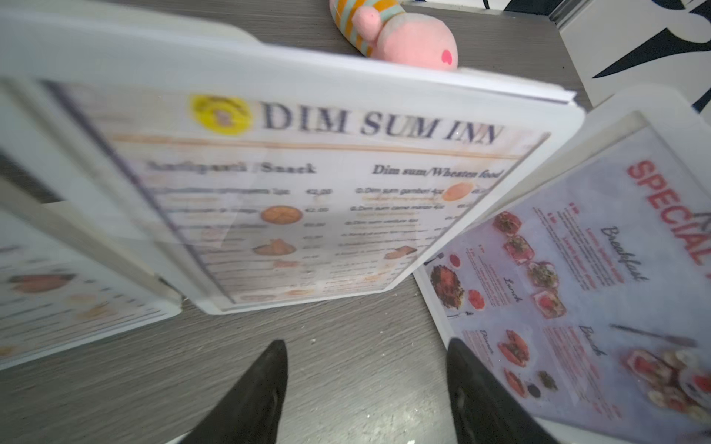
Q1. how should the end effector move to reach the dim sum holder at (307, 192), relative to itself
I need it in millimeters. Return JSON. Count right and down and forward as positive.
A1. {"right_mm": -22, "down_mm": -50, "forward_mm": 29}

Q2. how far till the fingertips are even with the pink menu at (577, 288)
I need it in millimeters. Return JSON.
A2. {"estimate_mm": 54}

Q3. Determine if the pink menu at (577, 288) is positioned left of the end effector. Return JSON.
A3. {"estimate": false}

